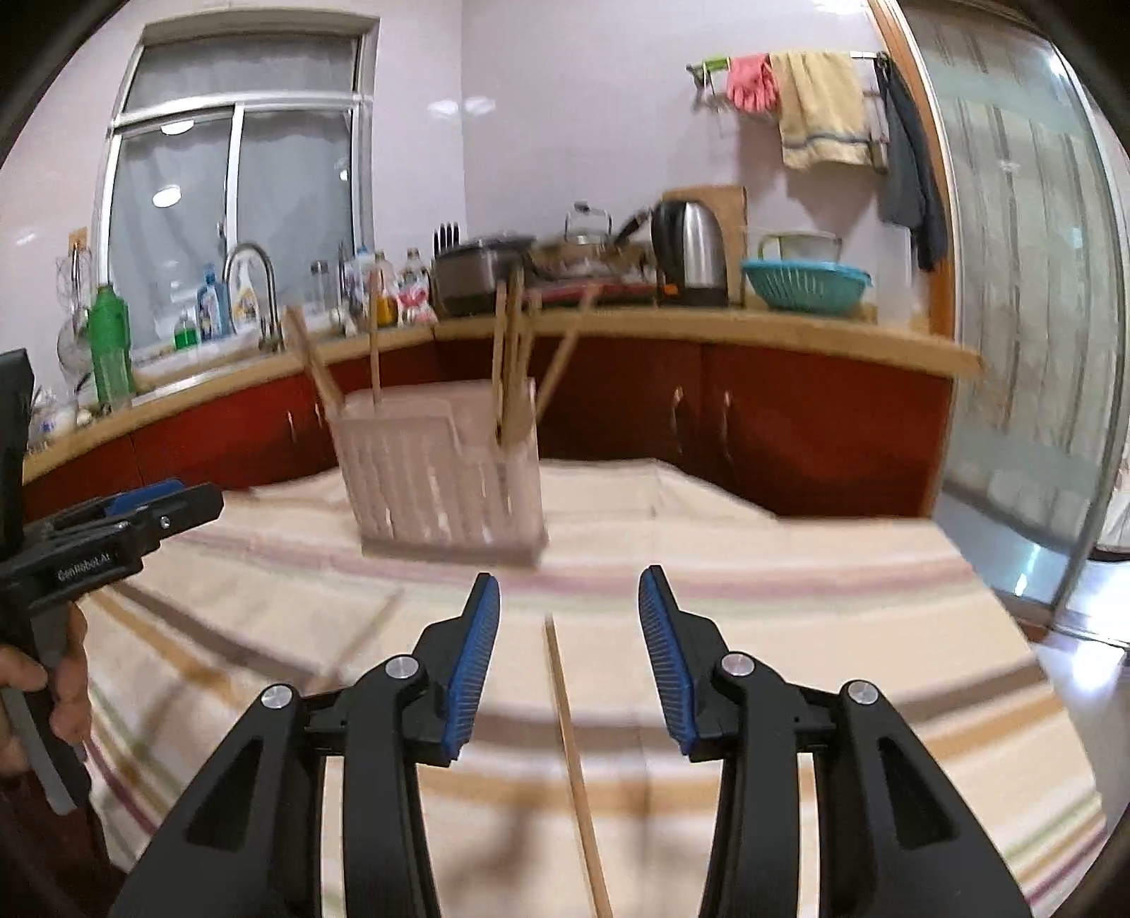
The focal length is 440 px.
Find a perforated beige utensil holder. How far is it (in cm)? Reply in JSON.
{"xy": [433, 486], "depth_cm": 34.3}
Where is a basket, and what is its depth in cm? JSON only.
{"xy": [821, 288], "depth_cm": 68.3}
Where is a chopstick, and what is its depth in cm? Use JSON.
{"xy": [331, 396], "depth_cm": 34.3}
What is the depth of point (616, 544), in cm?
38.8
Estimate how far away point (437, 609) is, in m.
0.319
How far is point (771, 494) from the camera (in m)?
0.618
